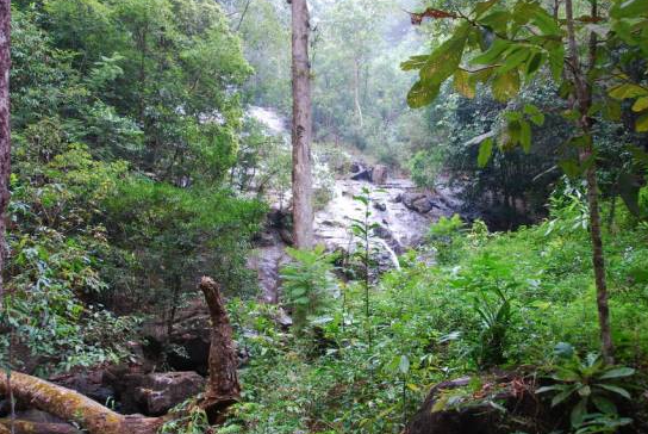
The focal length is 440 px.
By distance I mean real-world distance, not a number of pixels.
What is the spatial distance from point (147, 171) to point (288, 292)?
731cm

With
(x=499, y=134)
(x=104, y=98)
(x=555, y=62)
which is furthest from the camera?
(x=104, y=98)

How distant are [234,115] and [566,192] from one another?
8.47m

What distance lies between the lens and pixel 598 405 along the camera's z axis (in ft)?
3.89

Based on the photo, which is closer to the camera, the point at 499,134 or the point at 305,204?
the point at 499,134

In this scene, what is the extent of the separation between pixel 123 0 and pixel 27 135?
16.5ft

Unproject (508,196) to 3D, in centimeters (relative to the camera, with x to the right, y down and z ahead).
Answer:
(497, -56, 1187)

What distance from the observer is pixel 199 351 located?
6.87 m

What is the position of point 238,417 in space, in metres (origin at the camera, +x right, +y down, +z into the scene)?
(-0.61, 1.45, 3.21)

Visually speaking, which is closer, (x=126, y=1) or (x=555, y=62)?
(x=555, y=62)

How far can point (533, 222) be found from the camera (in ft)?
37.4

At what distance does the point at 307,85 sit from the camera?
756 centimetres

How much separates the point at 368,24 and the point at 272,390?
26.3 m

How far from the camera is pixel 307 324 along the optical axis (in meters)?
4.49

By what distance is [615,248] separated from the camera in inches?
127

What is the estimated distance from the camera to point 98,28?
9.68 metres

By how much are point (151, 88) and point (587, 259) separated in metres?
9.67

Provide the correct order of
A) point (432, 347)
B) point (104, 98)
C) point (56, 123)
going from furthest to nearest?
point (104, 98), point (56, 123), point (432, 347)

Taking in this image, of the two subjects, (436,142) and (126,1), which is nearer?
(126,1)

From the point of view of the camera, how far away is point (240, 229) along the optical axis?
23.4 ft

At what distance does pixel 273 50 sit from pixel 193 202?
17.3 meters

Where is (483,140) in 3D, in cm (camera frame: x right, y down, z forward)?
(53, -25, 146)

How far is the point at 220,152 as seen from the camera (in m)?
10.6
